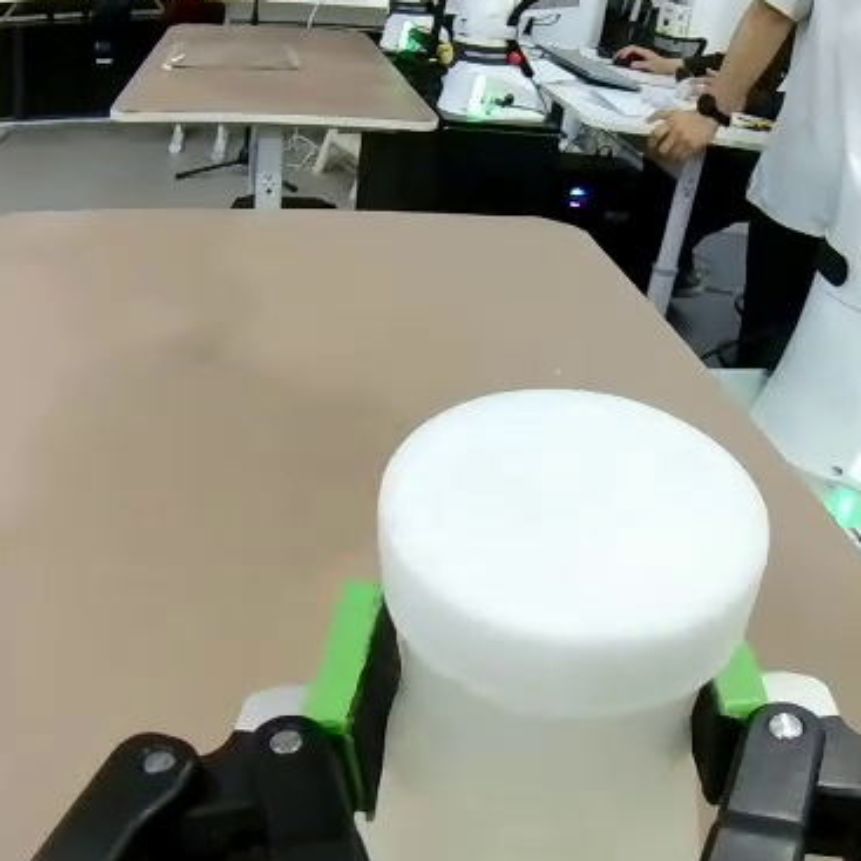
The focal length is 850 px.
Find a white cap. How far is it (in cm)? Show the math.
Location: (575, 540)
Edge pixels: (378, 537), (761, 569)
Apparent size = √((761 - 378)² + (569 - 537)²) = 384 px
Actual size ≈ 4.9 cm
Depth = focal length · actual size / apparent size = 850 · 4.9 / 384 = 10.8 cm
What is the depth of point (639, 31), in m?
4.117
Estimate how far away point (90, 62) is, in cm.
357.4
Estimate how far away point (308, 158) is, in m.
3.427
